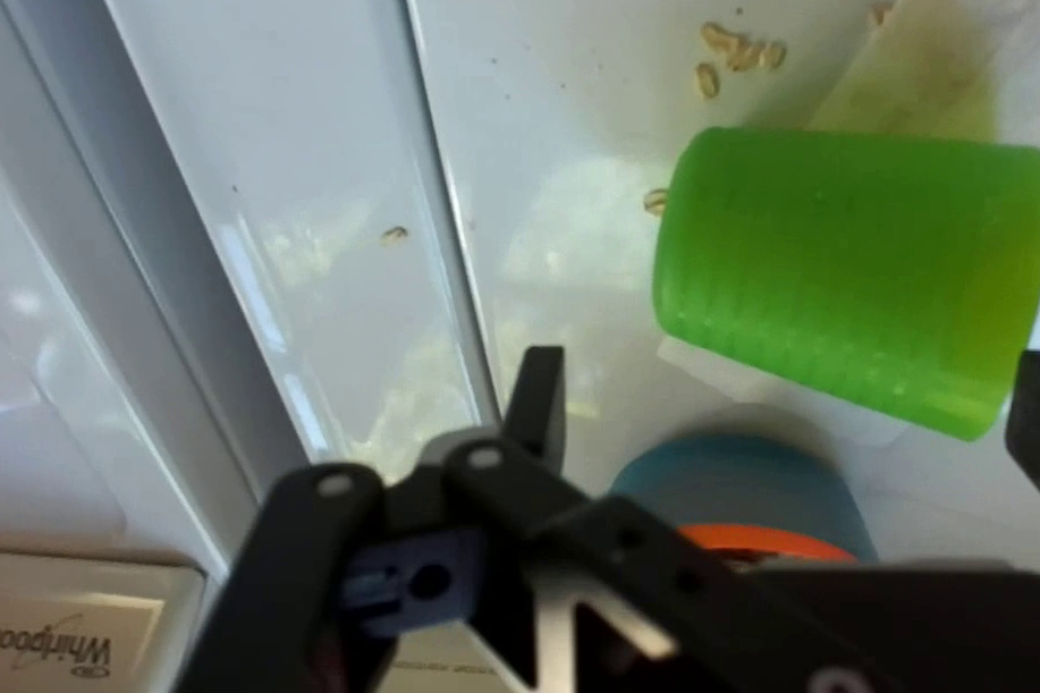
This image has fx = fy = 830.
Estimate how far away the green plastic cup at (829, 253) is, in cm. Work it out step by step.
Actual size ≈ 8.3 cm
Edge pixels: (664, 215), (1038, 302)
Apparent size = sqrt((1038 - 664)^2 + (302 - 215)^2) = 384 px
Distance = focal length * actual size / apparent size = 830 * 8.3 / 384 = 17.9 cm
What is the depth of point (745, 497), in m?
0.275
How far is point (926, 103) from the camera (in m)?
0.225
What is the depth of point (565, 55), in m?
0.231
